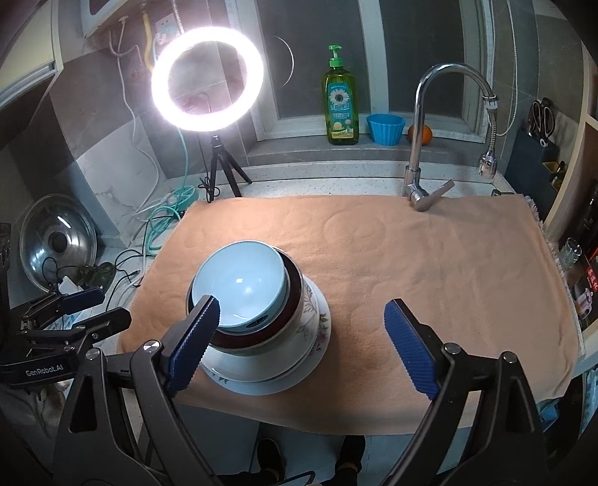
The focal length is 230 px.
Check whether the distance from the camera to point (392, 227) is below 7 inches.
no
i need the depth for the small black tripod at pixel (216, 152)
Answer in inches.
20.5
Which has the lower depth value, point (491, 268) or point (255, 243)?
point (255, 243)
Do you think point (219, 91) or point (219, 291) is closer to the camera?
point (219, 291)
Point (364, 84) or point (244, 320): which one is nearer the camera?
point (244, 320)
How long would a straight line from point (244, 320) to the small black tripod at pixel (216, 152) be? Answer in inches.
18.1
